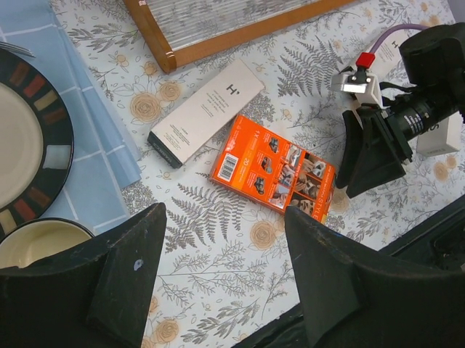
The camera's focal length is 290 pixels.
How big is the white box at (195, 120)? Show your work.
Physical size ≈ 16.9 cm
Endpoints: (160, 153), (250, 70)
Size in pixels = √((250 - 160)² + (153 - 70)²) = 122 px
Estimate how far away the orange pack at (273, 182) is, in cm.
42.6
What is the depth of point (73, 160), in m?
0.329
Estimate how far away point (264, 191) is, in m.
0.389
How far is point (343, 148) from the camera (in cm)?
47.6
